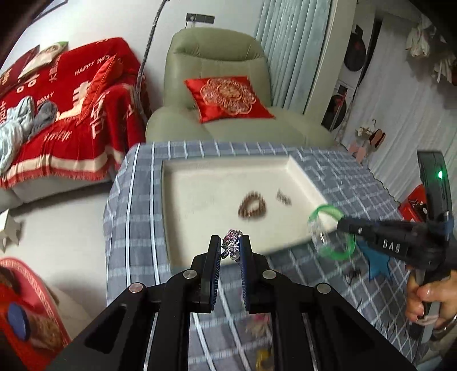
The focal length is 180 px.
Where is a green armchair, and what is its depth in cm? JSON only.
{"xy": [216, 52], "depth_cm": 89.6}
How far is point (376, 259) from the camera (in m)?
0.25
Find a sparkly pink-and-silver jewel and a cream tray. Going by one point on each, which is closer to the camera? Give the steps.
Sparkly pink-and-silver jewel: at (232, 242), depth ≈ 12.4 cm
Cream tray: at (176, 182), depth ≈ 31.5 cm
Compare the depths: 12.4 < 31.5
Answer: sparkly pink-and-silver jewel
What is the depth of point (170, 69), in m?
0.86
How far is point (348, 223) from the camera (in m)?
0.18
